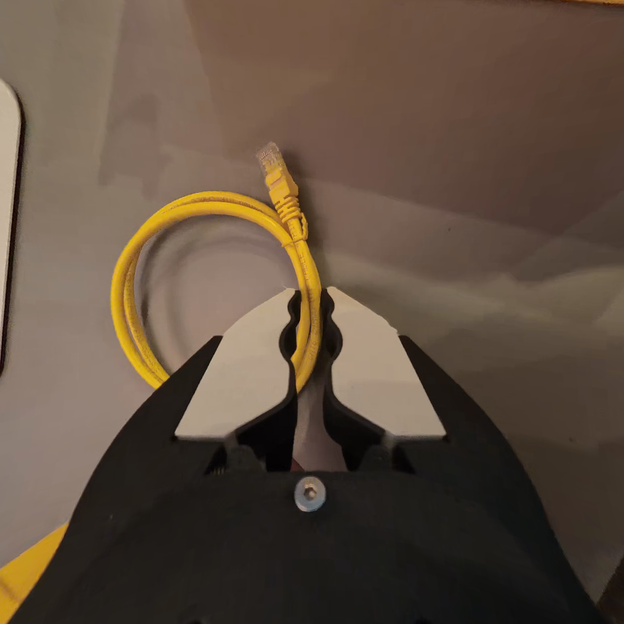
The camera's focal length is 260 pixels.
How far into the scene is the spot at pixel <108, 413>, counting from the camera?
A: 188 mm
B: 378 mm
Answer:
A
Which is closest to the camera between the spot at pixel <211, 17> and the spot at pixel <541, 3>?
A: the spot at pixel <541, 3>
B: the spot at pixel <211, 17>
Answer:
A
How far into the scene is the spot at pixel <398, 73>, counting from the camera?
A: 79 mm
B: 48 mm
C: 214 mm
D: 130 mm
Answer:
D
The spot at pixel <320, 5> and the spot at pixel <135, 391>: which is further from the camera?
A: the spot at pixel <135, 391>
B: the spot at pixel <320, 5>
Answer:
A
